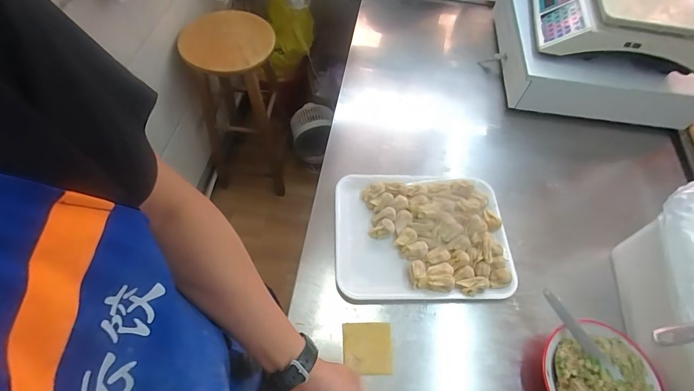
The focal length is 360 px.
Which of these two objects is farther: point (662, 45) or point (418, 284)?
point (662, 45)

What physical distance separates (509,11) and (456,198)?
667 mm

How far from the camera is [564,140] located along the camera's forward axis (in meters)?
0.877

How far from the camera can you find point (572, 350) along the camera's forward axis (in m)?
0.538

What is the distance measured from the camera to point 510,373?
59.0cm

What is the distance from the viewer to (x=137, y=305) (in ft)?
0.909

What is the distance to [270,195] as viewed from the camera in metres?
1.664

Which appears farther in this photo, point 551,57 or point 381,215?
point 551,57

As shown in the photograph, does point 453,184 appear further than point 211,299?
Yes

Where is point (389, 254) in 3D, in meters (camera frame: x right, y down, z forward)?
(0.080, 0.110, 0.672)

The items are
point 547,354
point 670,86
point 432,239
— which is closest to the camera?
point 547,354

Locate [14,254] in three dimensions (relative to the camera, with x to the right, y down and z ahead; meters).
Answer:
(-0.177, 0.031, 0.191)

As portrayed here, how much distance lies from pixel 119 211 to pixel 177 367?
0.436 feet

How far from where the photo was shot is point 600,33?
2.407 ft

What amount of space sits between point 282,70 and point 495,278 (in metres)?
1.246

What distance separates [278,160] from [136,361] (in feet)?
4.591

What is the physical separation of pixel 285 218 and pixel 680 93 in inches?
53.78

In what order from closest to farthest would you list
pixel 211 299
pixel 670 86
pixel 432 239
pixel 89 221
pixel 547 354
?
pixel 89 221, pixel 211 299, pixel 547 354, pixel 432 239, pixel 670 86

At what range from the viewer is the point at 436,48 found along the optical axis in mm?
1143

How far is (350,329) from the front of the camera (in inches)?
23.58

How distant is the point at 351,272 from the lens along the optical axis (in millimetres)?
662

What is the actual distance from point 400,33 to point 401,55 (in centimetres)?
8.1

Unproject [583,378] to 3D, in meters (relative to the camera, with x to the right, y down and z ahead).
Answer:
(0.334, 0.258, 0.509)
